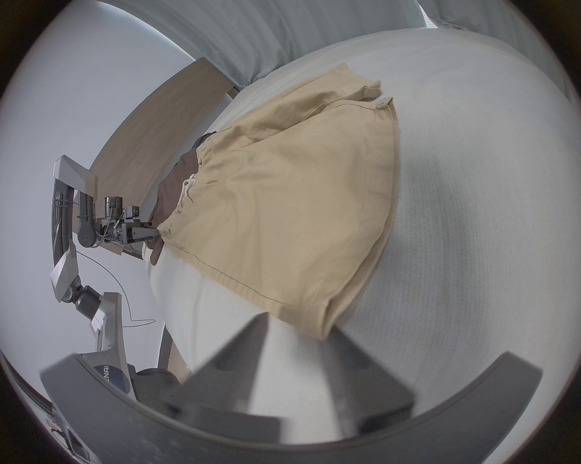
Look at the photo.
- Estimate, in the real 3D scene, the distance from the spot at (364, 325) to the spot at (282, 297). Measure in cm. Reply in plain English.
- I'd say 6.0 cm.
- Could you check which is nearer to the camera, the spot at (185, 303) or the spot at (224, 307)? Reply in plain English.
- the spot at (224, 307)
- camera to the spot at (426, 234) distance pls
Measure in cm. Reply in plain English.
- Roughly 8.3 cm from the viewpoint.
